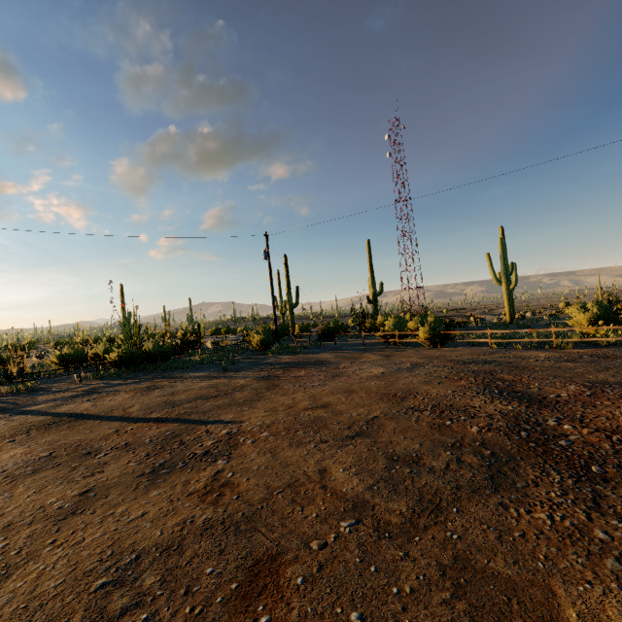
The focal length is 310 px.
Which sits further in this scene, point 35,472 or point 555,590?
point 35,472

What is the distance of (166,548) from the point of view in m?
2.85

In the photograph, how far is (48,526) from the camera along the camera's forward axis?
342 cm

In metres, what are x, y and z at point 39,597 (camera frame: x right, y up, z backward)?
(-2.15, -2.27, -2.46)

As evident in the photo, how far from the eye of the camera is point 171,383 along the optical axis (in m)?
12.2

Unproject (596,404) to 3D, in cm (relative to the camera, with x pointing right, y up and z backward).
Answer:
(482, -158, -525)

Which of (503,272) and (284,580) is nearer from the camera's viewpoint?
(284,580)

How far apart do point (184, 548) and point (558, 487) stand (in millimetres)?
3702

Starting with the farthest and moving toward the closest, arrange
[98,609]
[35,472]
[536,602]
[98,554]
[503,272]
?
[503,272] → [35,472] → [98,554] → [98,609] → [536,602]

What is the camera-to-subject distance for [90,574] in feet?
8.63

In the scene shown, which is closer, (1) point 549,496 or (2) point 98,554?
(2) point 98,554

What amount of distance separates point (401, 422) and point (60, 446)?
6461mm

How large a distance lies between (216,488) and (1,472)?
3.91 m

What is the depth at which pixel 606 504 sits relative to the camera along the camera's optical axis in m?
2.84

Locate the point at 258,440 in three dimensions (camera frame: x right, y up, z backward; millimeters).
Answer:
(-887, -2174, -5211)

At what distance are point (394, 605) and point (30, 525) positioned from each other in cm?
396

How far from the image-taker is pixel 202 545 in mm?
2834

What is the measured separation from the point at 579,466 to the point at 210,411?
22.2 feet

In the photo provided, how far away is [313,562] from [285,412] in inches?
166

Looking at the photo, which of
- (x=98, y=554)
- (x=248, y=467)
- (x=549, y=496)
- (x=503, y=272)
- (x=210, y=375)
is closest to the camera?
(x=98, y=554)

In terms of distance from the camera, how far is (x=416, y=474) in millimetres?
3623

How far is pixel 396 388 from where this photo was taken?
770cm

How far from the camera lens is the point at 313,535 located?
2.84 metres
